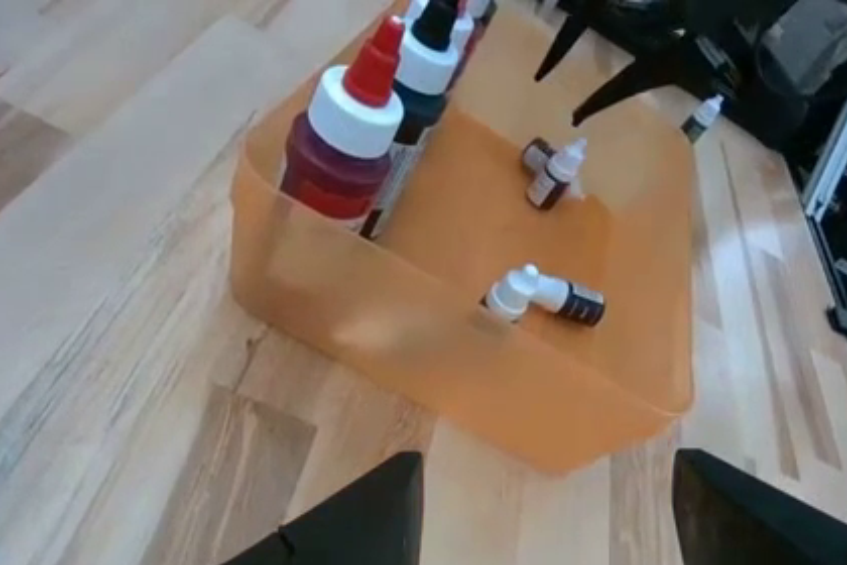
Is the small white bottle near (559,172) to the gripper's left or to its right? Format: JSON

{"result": "right"}

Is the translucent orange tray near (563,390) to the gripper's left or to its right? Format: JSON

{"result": "right"}

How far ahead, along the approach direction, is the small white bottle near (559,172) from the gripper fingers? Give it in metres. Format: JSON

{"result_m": 0.302}

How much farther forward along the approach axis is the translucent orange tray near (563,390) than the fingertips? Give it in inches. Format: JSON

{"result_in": 5.0}

